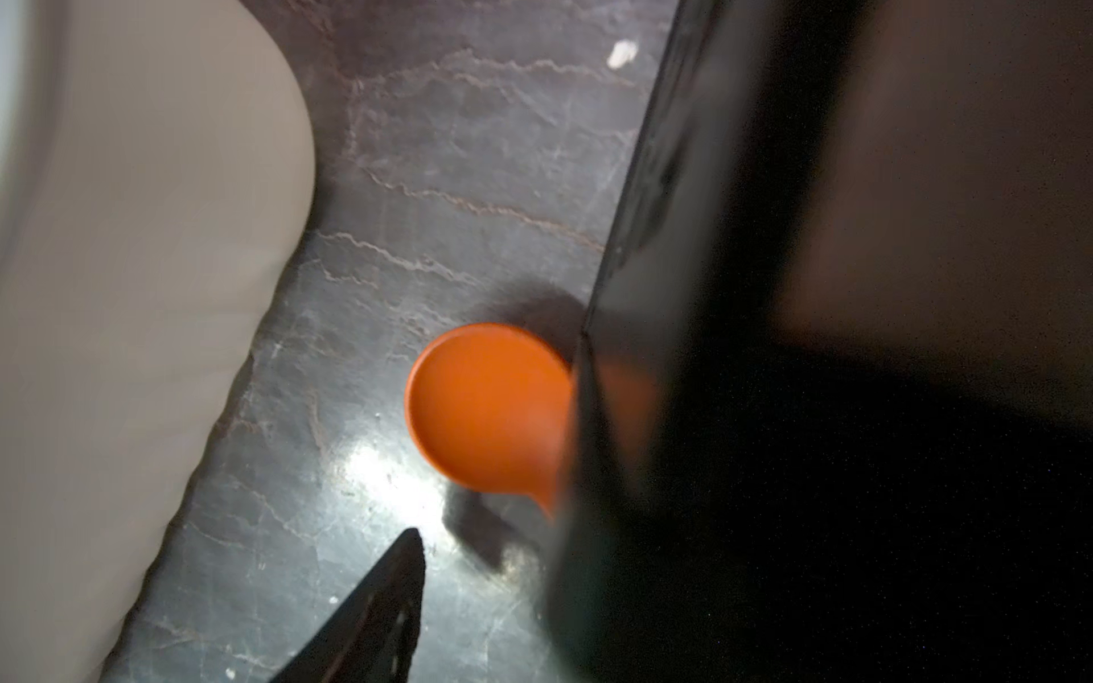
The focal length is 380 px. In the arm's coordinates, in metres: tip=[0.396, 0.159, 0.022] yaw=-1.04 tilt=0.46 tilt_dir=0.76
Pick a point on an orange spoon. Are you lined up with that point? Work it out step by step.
Orange spoon: at (487, 385)
Where the gripper would land: (546, 534)
Offset right in the image ≈ -0.012 m
Offset up in the image ≈ 0.041 m
Image right, in the arm's axes = (cos(yaw), sin(yaw)) = (cos(-1.04), sin(-1.04)) = (0.506, -0.862)
Image up, in the arm's axes = (-sin(yaw), cos(yaw)) = (0.862, 0.506)
Move = offset right * image right + offset up * image up = -0.012 * (0.506, -0.862) + 0.041 * (0.862, 0.506) = (0.029, 0.031) m
Goal = tip + move = (0.396, 0.159) + (0.029, 0.031) = (0.425, 0.190) m
Length of the move = sqrt(0.029^2 + 0.031^2) = 0.042 m
Lined up (within 0.02 m)? 0.042 >= 0.02, so no
